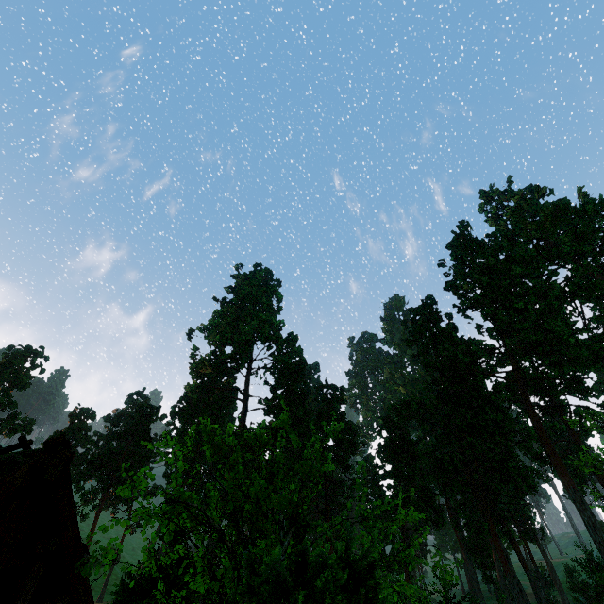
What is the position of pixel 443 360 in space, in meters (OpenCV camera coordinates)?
(17.20, 7.19, 36.81)

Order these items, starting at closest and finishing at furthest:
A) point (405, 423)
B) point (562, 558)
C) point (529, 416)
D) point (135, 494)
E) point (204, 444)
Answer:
point (135, 494)
point (204, 444)
point (529, 416)
point (405, 423)
point (562, 558)

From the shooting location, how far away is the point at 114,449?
42.3 meters

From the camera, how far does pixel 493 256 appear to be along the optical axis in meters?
35.5

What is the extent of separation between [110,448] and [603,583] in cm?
5781

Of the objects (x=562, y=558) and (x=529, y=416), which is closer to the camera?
(x=529, y=416)

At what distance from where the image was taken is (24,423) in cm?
4541

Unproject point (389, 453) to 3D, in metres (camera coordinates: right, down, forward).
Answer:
(10.83, 18.79, 37.47)

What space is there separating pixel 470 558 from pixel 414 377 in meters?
30.5

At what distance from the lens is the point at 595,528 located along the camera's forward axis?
72.9ft

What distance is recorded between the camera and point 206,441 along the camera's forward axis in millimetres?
7527

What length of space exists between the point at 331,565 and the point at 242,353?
41.8 metres

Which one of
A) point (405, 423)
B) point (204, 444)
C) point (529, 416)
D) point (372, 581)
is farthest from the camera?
point (405, 423)

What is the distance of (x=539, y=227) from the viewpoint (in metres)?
33.9

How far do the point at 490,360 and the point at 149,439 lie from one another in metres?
47.9

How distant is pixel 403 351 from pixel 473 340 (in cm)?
3914

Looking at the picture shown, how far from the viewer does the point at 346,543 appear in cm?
277

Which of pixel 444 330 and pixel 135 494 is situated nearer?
pixel 135 494

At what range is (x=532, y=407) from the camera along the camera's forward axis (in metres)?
29.3

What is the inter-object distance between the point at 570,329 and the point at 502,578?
34600 millimetres

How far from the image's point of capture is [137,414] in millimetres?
46438

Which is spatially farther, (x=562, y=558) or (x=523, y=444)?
(x=562, y=558)

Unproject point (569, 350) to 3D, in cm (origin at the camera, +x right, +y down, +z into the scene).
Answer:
(2398, 436, 2706)
